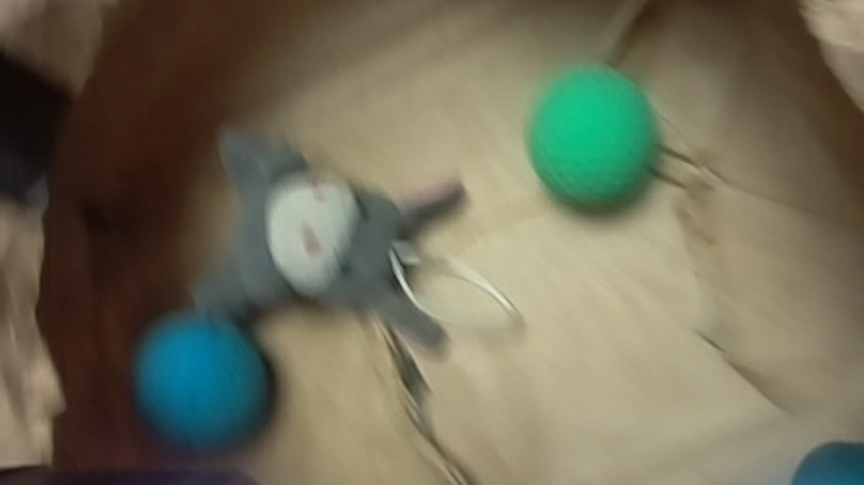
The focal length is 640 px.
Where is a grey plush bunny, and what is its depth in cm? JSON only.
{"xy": [319, 239], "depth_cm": 18.8}
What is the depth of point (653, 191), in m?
0.208
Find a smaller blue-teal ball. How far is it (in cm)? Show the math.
Location: (202, 371)
Edge pixels: (134, 383), (268, 383)
Size in the image = 268 - 134 = 134 px
True size ~ 4.0 cm
Distance from the camera = focal length * true size / size in the image = 640 * 4.0 / 134 = 19.1 cm
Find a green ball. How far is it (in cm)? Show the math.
Location: (595, 127)
Edge pixels: (593, 66), (593, 208)
Size in the image = 208 - 66 = 142 px
True size ~ 4.3 cm
Distance from the camera = focal length * true size / size in the image = 640 * 4.3 / 142 = 19.4 cm
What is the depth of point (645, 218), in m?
0.207
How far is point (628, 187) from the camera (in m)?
0.197
